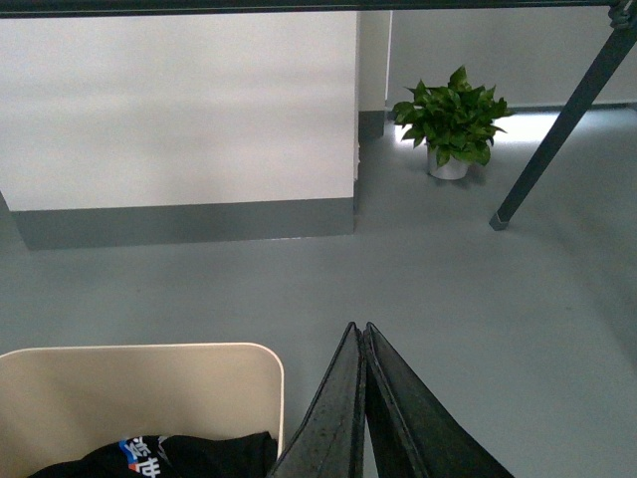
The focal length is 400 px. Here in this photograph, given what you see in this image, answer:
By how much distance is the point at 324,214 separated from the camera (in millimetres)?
1040

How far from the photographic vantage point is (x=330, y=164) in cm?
96.5

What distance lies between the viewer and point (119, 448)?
500 mm

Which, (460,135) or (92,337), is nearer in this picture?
(92,337)

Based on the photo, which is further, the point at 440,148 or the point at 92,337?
the point at 440,148

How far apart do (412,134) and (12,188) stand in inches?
45.71

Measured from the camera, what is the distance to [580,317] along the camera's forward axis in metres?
0.80

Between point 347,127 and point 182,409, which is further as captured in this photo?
point 347,127

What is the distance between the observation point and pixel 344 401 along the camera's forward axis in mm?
71

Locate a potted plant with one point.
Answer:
[450,124]

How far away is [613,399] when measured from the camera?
2.116 ft

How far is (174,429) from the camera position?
0.51 m

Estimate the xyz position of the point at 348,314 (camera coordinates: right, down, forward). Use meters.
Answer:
(0.062, 0.145, 0.818)

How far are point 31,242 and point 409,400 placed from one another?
1196mm

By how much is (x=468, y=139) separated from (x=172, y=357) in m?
1.17

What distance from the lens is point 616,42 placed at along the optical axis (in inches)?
24.27

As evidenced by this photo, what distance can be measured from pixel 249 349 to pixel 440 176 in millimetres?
1117

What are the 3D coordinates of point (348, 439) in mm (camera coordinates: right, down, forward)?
(5, 31, 63)
